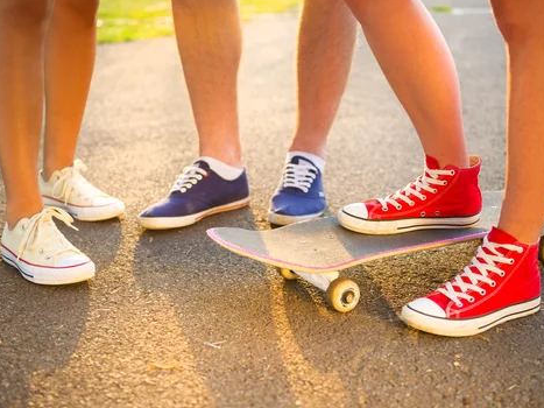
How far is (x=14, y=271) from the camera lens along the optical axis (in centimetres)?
221

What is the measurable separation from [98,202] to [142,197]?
27cm

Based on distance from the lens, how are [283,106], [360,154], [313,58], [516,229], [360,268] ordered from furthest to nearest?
[283,106]
[360,154]
[313,58]
[360,268]
[516,229]

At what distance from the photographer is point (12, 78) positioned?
2047mm

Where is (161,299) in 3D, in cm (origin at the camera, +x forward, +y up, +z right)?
(202, -28, -33)

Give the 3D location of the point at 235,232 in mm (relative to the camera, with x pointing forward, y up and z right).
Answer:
(2068, -87, -109)

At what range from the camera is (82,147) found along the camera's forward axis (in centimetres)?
349

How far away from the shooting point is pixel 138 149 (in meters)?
3.43

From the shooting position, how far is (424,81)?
197 centimetres

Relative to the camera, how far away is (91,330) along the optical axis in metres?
1.86

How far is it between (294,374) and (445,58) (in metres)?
1.02

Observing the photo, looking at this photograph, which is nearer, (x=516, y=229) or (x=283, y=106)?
(x=516, y=229)

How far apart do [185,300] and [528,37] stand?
118 cm

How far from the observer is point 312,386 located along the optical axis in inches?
62.7

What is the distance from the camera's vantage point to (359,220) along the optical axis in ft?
6.78

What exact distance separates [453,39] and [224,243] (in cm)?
444

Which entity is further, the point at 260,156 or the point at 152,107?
the point at 152,107

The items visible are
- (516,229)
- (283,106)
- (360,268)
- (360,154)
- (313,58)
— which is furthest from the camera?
(283,106)

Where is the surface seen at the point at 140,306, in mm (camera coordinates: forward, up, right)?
(1983, -295, -381)

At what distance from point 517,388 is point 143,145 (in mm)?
2409

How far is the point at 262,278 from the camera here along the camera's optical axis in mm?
2134

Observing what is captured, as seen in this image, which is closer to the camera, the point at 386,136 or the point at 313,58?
the point at 313,58

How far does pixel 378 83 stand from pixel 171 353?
3259mm
